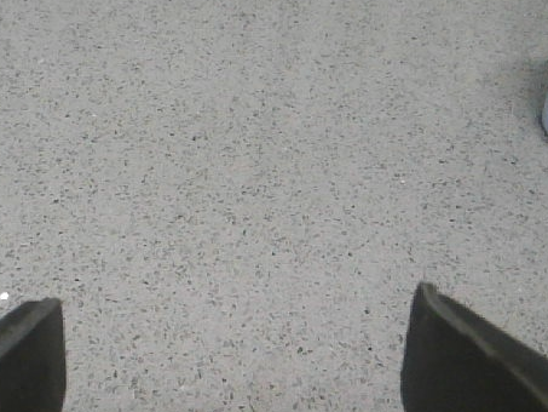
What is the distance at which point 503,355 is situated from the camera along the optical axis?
0.285ft

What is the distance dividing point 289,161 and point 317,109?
0.162ft

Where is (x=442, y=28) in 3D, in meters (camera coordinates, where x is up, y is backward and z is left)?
(0.131, -0.447, -0.123)

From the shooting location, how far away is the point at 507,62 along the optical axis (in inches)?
16.99

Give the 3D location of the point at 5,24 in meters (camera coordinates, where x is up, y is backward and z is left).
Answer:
(0.124, -0.397, 0.184)

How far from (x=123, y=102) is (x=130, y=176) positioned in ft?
0.196

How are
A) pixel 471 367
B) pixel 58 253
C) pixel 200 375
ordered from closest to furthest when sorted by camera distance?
pixel 471 367 < pixel 200 375 < pixel 58 253

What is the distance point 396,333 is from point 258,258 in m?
0.077

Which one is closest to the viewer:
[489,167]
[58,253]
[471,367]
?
[471,367]

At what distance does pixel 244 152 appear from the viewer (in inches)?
13.88

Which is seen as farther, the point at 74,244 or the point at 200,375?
the point at 74,244

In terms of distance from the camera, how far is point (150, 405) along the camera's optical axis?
25.9 centimetres

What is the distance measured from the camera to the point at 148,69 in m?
0.386

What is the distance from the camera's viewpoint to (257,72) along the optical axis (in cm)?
39.7

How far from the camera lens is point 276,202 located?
333 millimetres

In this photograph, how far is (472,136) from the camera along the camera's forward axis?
383 millimetres

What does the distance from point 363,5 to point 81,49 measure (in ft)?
0.695

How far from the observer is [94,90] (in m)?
0.369

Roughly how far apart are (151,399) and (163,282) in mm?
58

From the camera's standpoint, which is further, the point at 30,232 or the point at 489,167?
the point at 489,167

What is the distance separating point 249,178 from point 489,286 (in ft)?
0.457

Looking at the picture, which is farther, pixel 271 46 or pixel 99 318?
pixel 271 46

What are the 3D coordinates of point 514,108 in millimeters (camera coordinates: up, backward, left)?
(64, -403, -158)
